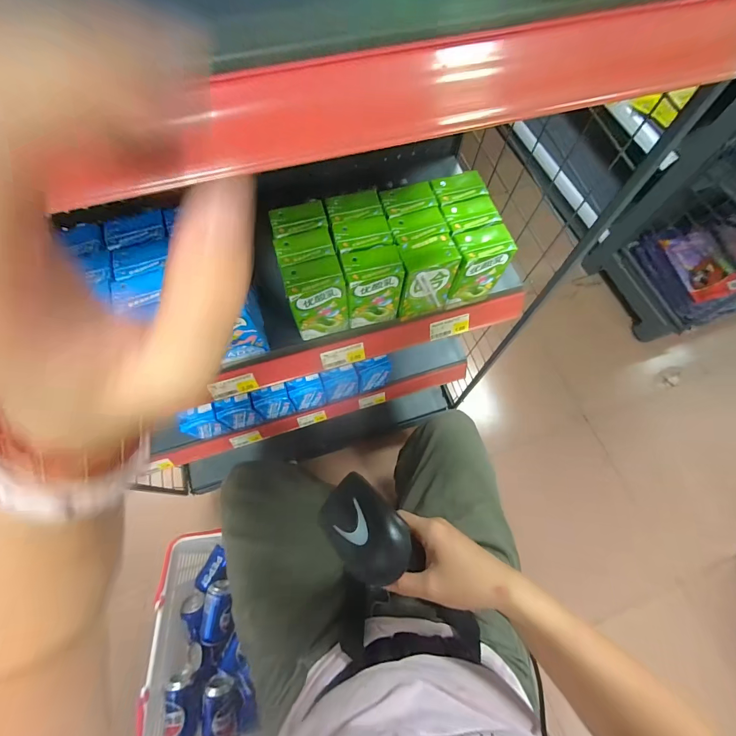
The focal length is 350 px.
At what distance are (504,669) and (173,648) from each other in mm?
757

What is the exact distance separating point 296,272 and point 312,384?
0.299 metres

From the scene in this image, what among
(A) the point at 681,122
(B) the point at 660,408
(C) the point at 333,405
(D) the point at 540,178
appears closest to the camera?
(A) the point at 681,122

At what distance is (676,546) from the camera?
3.609 feet

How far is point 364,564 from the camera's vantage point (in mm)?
326

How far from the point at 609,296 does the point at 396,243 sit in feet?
4.204

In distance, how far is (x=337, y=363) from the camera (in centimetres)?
48.8

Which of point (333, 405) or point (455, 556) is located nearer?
point (455, 556)

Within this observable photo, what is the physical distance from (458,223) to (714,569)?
4.479 ft

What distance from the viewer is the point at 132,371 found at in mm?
90

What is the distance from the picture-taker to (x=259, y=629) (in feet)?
1.566

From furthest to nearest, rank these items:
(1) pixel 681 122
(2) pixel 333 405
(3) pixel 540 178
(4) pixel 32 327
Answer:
(2) pixel 333 405, (3) pixel 540 178, (1) pixel 681 122, (4) pixel 32 327

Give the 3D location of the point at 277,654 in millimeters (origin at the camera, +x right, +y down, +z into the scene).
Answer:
(-117, 369, 451)

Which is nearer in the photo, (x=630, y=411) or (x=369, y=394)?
(x=369, y=394)

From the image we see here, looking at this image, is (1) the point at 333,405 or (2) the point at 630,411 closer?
(1) the point at 333,405

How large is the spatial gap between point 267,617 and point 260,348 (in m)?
0.370

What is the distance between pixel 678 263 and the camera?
1134 mm

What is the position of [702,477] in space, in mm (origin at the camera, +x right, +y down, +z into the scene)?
(1087, 354, 1135)

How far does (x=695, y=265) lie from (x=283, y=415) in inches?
54.19

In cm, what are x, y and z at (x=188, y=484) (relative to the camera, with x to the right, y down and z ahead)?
(-47.1, 30.5, 91.8)

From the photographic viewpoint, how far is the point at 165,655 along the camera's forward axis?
762mm

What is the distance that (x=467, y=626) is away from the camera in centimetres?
40.9

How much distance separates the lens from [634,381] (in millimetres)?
1330
